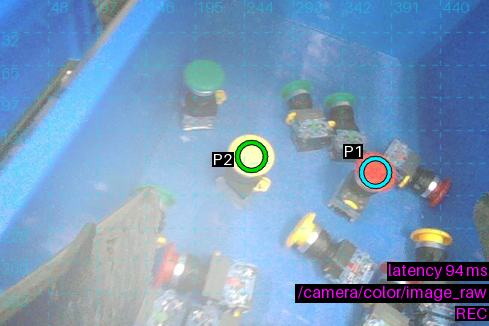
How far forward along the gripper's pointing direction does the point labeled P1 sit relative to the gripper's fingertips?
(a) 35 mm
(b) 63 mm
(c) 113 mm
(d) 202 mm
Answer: (d) 202 mm
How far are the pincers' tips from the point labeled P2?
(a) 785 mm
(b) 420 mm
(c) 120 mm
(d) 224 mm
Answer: (d) 224 mm
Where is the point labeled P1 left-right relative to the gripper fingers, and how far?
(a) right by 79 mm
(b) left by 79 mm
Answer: (a) right by 79 mm
